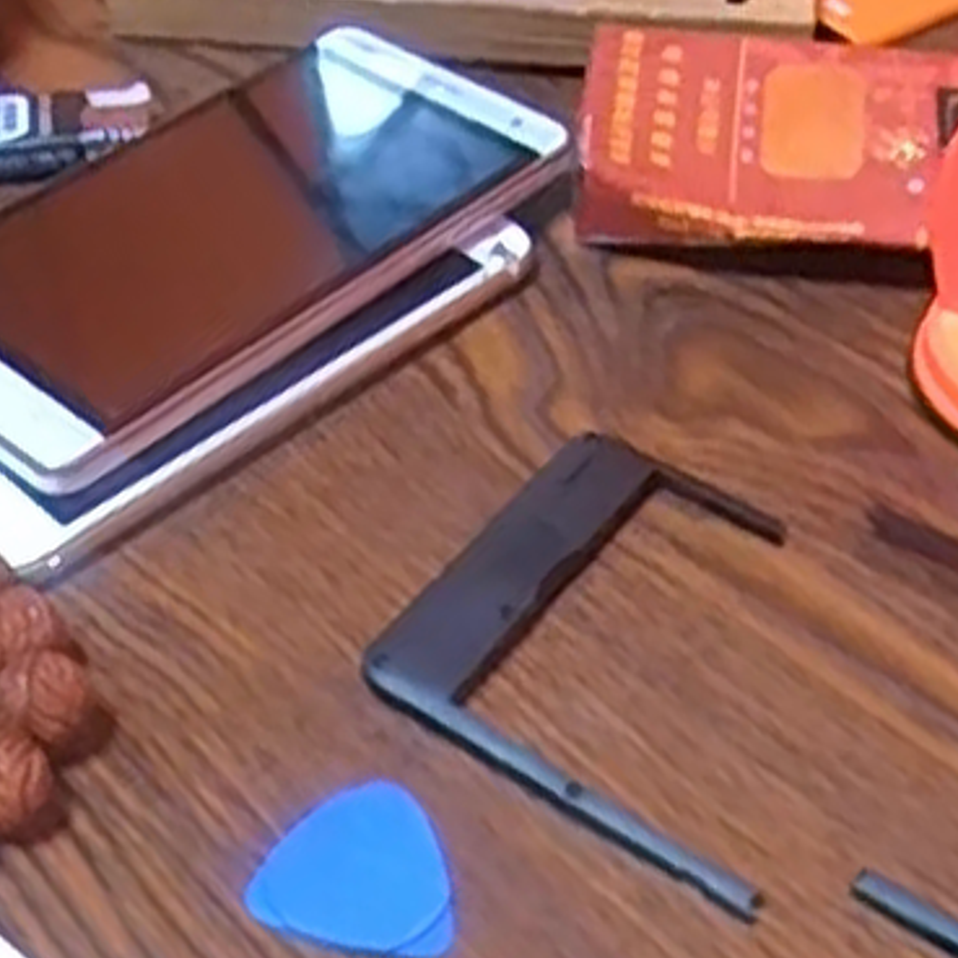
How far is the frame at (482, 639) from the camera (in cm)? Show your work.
Edges: (361, 663), (759, 900)
True span ≈ 7.7 cm
Apparent span = √((759 − 361)² + (900 − 663)²) = 463 px
Focal length ≈ 1650 px
Depth = focal length × true span / apparent span = 1650 × 7.7 / 463 = 27.4 cm
